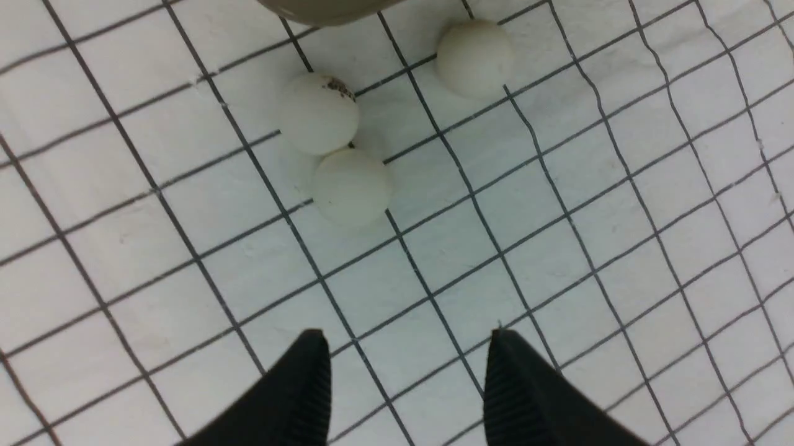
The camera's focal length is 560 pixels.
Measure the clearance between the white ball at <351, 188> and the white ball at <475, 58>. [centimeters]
5.6
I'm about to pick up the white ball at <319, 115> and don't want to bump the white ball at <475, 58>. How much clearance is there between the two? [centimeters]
5.1
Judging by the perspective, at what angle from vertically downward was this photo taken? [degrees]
14
